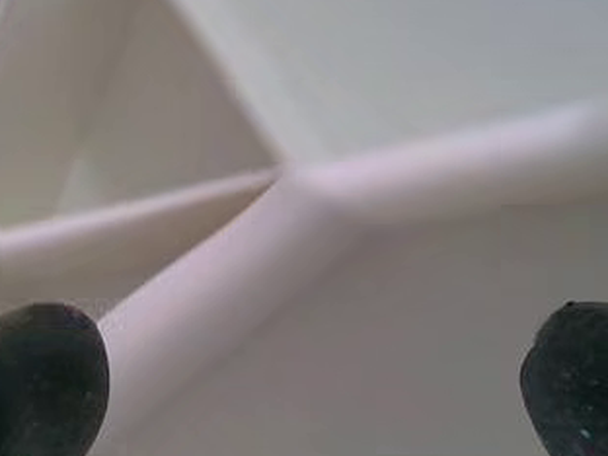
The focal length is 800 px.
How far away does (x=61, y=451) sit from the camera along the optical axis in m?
0.086

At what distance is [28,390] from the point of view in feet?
0.247

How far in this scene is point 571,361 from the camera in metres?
0.092

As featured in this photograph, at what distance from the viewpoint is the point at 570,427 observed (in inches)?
3.67

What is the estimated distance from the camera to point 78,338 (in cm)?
9.2

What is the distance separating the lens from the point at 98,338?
9.9cm
